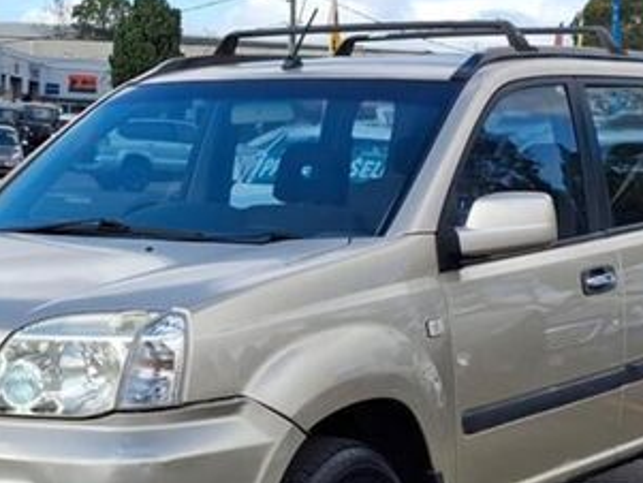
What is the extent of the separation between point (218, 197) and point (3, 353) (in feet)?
4.64

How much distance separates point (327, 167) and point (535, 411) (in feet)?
3.36

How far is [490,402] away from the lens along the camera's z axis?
14.9ft

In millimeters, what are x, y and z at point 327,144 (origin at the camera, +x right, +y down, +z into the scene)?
(19, -312, 4748)

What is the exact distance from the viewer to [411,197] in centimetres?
441

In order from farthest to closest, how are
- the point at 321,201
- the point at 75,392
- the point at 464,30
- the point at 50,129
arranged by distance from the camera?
the point at 50,129 > the point at 464,30 > the point at 321,201 > the point at 75,392

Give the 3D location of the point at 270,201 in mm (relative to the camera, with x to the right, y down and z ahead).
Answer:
(-162, -124, 4635)

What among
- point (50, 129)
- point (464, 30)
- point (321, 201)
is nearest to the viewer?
point (321, 201)

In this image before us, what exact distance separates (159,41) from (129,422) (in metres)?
61.6

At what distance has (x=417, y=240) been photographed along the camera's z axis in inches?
170

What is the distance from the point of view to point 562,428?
16.2ft

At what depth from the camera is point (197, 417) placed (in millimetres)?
3496

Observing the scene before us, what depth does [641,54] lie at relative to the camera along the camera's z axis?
19.8 ft

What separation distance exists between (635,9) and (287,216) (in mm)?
72259

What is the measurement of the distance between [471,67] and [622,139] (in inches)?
37.6

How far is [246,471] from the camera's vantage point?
11.6ft

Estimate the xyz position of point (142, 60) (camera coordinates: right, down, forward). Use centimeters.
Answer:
(-777, -782, 6345)

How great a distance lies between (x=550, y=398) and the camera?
483 centimetres

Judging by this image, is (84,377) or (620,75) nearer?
(84,377)

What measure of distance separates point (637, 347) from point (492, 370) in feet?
3.38

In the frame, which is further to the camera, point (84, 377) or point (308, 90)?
point (308, 90)

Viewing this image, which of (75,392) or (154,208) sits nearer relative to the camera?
(75,392)

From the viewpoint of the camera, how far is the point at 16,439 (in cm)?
340
